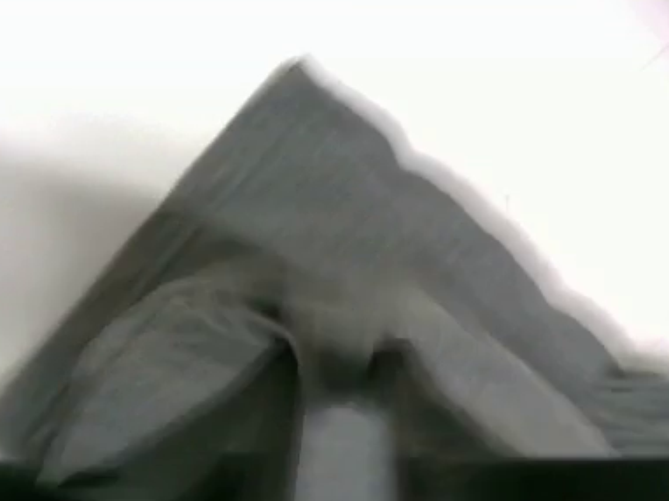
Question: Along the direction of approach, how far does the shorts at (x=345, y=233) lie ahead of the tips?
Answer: 133 millimeters

